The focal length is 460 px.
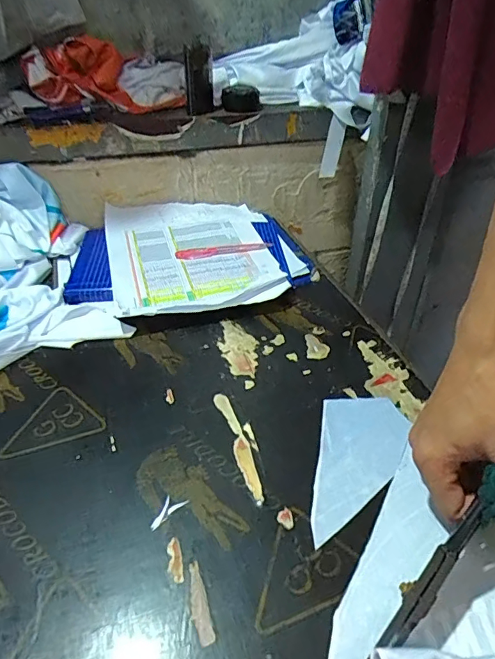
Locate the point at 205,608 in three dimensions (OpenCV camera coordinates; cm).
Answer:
(-2.8, 18.4, 30.6)

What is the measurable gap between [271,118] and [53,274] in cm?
40.4

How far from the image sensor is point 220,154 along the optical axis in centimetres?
72.8

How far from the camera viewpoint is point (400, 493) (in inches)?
14.66

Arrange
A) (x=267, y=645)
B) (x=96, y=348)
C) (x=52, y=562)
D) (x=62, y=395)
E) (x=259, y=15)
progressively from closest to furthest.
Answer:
(x=267, y=645), (x=52, y=562), (x=62, y=395), (x=96, y=348), (x=259, y=15)

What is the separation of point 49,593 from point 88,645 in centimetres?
4.6

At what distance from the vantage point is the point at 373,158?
74.8cm

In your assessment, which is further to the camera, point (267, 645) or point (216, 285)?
point (216, 285)

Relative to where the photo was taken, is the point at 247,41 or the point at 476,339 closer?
the point at 476,339

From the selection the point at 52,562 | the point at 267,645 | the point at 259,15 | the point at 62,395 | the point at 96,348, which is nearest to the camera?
the point at 267,645

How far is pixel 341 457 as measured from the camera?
401 mm

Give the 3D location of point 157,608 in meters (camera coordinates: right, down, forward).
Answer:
(-0.060, 0.184, 0.306)

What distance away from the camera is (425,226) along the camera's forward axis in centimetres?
84.7

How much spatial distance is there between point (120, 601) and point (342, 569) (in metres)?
0.15

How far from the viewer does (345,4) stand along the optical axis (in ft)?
2.30

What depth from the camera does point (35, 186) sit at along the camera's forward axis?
0.64 m

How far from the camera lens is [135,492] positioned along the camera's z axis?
376 millimetres

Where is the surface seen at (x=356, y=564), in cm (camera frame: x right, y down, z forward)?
(7.7, 16.7, 32.9)

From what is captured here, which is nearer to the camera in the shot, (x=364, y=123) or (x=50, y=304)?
(x=50, y=304)

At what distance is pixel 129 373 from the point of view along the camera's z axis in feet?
1.62

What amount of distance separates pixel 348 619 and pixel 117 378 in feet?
1.00

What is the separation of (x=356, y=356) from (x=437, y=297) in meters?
0.53

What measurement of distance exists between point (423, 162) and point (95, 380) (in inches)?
24.29
